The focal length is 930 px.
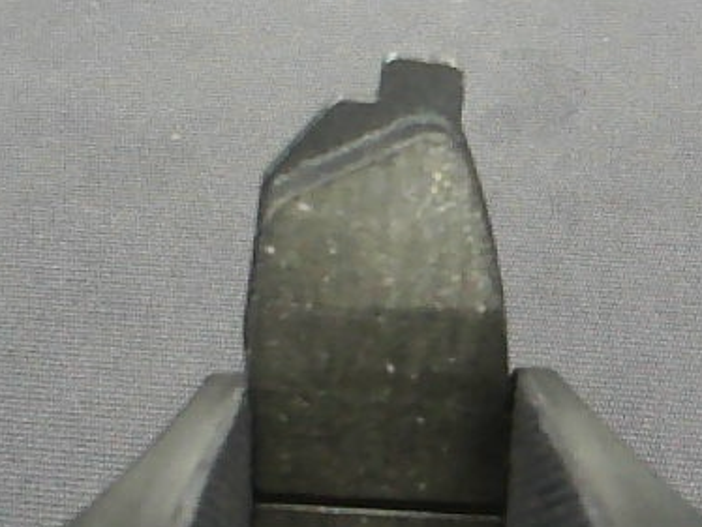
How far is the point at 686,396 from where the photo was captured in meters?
0.334

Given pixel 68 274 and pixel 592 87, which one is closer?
pixel 68 274

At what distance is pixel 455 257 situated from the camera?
12.3 cm

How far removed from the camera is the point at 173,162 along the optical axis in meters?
0.422

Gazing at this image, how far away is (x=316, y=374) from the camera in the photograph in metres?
0.122

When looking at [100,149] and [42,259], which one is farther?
[100,149]

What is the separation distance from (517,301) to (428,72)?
23.6 centimetres

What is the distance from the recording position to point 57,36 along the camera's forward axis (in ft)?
1.573

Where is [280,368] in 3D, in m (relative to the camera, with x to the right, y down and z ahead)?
(-0.009, 0.014, 0.122)

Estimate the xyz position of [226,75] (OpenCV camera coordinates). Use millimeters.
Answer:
(-61, -92, 451)

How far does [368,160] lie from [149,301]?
269mm

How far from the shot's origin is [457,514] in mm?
124

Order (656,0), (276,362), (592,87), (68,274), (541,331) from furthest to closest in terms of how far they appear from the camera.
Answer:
(656,0) > (592,87) > (68,274) > (541,331) > (276,362)

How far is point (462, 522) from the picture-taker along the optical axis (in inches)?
4.89

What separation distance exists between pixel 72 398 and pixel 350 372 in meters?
0.262

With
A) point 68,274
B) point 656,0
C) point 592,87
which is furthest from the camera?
point 656,0

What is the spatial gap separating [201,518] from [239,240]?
0.996ft

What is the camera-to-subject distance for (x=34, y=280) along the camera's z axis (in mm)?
392

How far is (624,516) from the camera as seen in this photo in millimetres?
85

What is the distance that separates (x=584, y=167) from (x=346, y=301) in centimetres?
29.7

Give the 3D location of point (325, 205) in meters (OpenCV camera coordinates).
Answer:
(-0.003, -0.008, 0.124)
